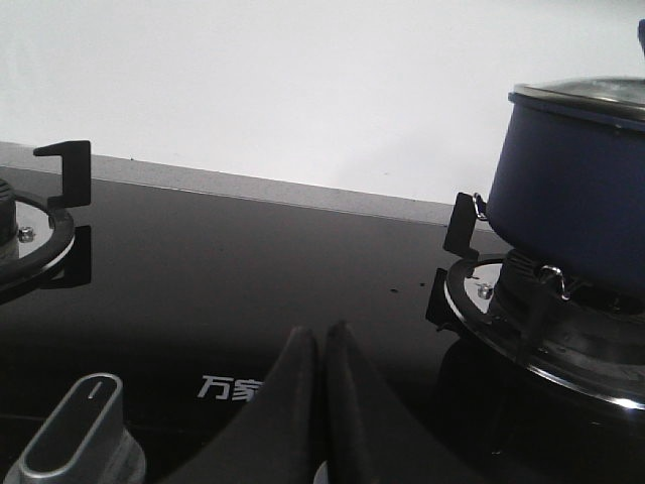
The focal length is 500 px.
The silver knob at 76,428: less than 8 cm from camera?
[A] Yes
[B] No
B
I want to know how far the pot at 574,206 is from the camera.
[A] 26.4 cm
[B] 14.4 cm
A
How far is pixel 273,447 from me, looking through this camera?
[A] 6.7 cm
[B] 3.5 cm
A
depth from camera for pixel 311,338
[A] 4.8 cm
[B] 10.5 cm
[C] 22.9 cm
B
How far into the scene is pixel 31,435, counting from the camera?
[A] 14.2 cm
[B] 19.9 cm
B
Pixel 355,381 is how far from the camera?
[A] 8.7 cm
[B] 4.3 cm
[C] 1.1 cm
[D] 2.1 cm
A
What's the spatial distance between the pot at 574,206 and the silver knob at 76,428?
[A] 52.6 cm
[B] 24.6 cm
B
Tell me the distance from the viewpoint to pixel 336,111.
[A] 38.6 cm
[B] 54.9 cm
B
